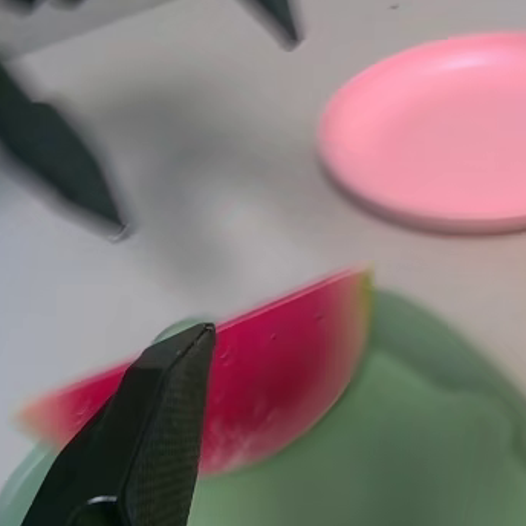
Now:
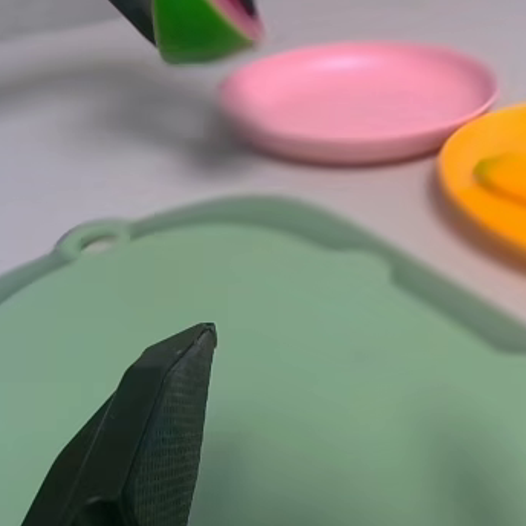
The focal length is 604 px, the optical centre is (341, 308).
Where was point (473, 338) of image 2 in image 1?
out of view
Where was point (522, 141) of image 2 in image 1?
out of view
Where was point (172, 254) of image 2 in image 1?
hidden
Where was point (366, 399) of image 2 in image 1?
out of view
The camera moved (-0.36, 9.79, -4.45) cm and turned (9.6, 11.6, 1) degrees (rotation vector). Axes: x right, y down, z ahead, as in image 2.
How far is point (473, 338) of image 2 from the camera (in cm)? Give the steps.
Match in image 1: out of view, so can't triangulate
Depth by eye ≈ 24.4 cm
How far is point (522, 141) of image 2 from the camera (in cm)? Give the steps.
Match in image 1: out of view, so can't triangulate
Depth by eye ≈ 36.4 cm
